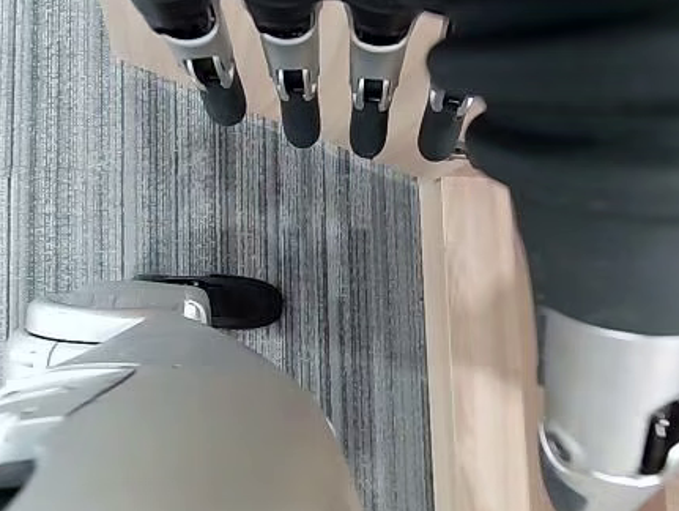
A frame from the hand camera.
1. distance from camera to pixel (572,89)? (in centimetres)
It's roughly 5.0 centimetres from the lens.
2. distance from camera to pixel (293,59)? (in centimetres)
It's roughly 15.1 centimetres from the lens.
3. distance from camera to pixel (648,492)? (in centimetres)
It's roughly 7.8 centimetres from the lens.
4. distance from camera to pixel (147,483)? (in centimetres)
It's roughly 10.5 centimetres from the lens.
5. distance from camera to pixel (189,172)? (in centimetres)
It's roughly 61.8 centimetres from the lens.
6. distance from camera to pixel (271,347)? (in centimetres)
It's roughly 63.2 centimetres from the lens.
